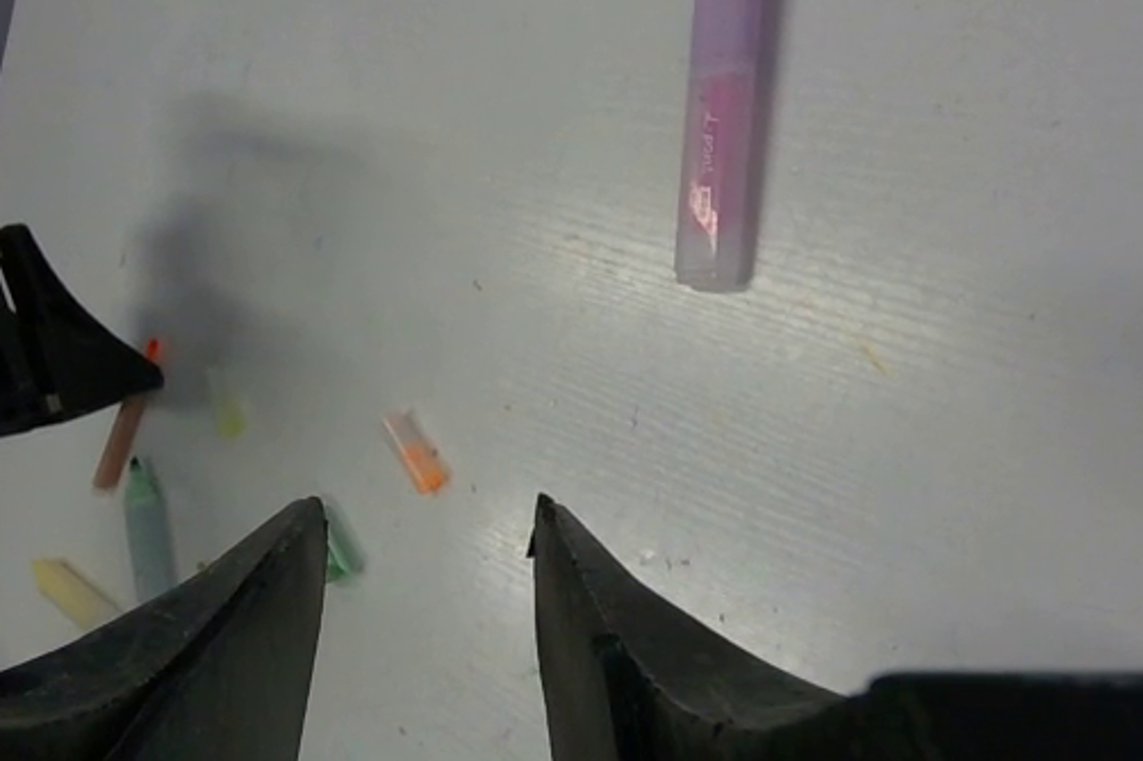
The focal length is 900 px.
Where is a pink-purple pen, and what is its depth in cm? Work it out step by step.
Position in the image: (716, 222)
Opposite edges: (686, 115), (752, 118)
Size in the image = sqrt((752 - 686)**2 + (118 - 115)**2) = 66 px
True size ~ 2.2 cm
Depth = focal length * true size / size in the image = 900 * 2.2 / 66 = 30.0 cm
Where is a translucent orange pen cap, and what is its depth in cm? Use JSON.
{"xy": [422, 461], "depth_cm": 39.7}
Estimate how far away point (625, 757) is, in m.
0.069
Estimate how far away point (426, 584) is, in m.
0.399
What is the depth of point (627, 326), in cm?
34.5
